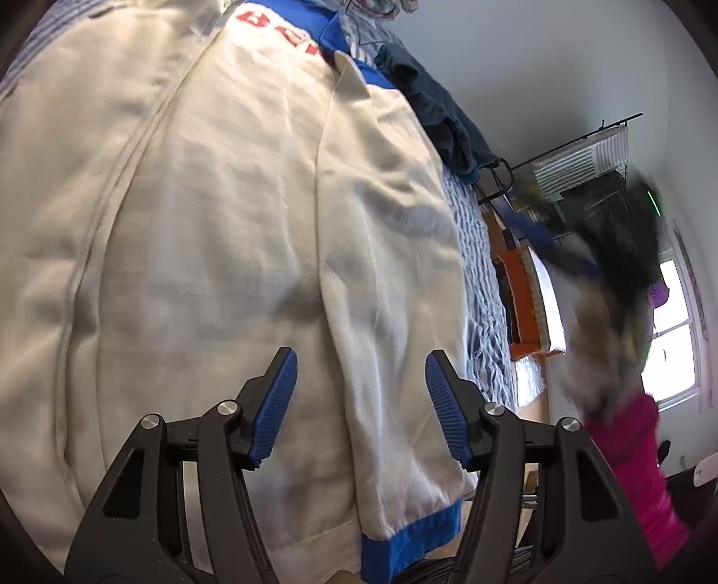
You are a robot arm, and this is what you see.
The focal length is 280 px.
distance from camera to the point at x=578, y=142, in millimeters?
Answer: The camera is 1379 millimeters from the point at x=578, y=142.
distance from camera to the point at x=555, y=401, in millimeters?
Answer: The camera is 2499 millimeters from the point at x=555, y=401.
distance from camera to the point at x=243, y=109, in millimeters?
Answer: The camera is 164 millimeters from the point at x=243, y=109.
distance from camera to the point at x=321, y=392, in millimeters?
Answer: The camera is 155 millimeters from the point at x=321, y=392.
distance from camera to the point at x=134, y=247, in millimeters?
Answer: The camera is 96 millimeters from the point at x=134, y=247.
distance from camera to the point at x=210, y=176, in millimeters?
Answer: The camera is 134 millimeters from the point at x=210, y=176.
